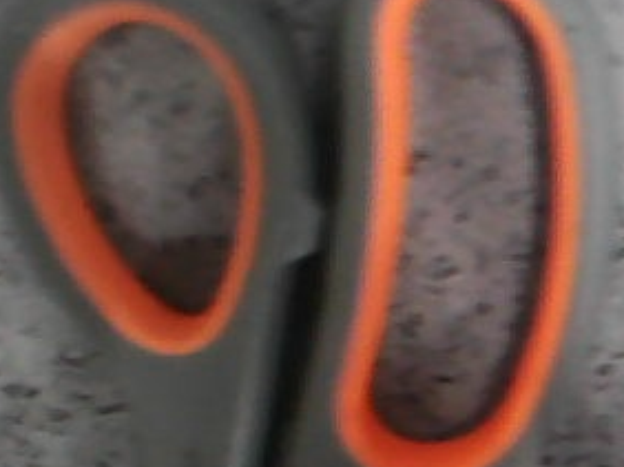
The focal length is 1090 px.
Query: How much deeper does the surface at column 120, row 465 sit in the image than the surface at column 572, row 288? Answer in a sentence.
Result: The surface at column 120, row 465 is more remote from the camera than the surface at column 572, row 288 by 1.2in.
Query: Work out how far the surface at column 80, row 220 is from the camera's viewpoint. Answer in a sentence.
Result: The camera depth at the surface at column 80, row 220 is 5.7in.
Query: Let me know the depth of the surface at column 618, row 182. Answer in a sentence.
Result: The surface at column 618, row 182 sits 5.2in from the camera.
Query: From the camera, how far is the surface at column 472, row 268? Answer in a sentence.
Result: Along the camera's viewing axis, the surface at column 472, row 268 is 5.6in out.
